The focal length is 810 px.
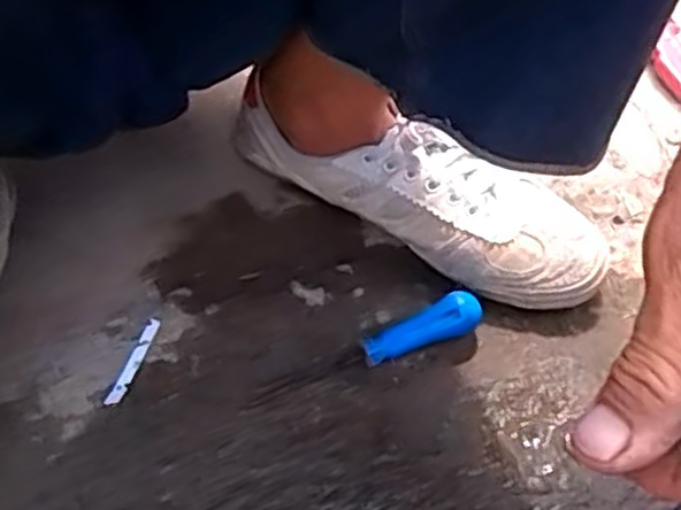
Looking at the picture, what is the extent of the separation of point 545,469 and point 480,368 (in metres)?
0.069

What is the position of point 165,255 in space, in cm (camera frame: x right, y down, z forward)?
(-11.4, 0.0, 53.4)

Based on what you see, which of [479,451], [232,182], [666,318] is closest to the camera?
[666,318]

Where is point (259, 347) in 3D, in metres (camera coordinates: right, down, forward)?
(-0.048, 0.055, 0.490)

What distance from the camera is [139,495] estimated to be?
43.9 cm

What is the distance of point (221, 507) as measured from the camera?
0.438 metres

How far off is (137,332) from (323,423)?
12.6 centimetres

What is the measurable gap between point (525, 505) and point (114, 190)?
0.330m

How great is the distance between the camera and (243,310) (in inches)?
19.78

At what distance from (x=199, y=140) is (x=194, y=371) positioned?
0.180 meters

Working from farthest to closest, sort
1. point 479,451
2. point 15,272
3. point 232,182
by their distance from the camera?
point 232,182, point 15,272, point 479,451

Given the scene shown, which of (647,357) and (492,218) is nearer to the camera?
(647,357)

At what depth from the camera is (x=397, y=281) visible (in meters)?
0.526

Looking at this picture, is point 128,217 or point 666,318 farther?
point 128,217

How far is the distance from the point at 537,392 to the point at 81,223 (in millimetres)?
310

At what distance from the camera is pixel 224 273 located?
52.9 cm

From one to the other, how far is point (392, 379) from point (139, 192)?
0.216 m

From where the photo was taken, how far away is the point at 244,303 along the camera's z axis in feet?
1.659

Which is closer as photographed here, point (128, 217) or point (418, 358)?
point (418, 358)

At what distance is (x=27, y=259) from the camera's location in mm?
519

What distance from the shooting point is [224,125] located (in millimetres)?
588

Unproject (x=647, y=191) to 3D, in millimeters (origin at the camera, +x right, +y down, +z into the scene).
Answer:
(228, -47, 592)

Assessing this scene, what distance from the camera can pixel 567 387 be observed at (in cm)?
48.4
